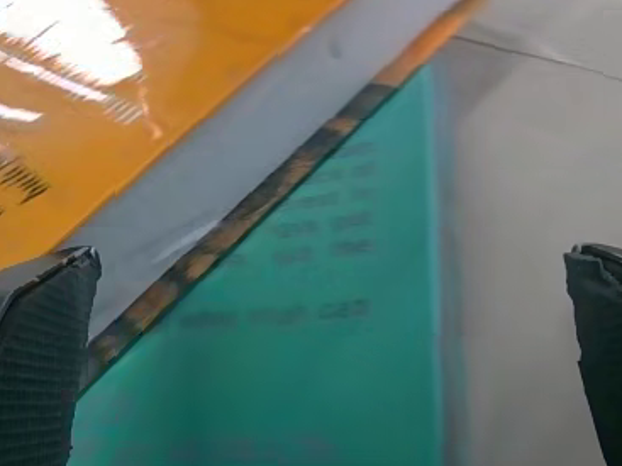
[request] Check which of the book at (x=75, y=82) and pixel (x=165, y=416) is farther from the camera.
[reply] The book at (x=75, y=82)
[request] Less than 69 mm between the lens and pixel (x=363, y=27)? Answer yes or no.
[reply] No
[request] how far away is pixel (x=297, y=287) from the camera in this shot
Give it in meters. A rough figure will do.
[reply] 0.13 m
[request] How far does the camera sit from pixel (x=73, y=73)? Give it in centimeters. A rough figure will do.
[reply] 16 cm
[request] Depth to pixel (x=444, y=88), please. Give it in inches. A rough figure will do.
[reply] 7 in
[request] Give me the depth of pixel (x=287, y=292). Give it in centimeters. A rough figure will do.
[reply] 13 cm
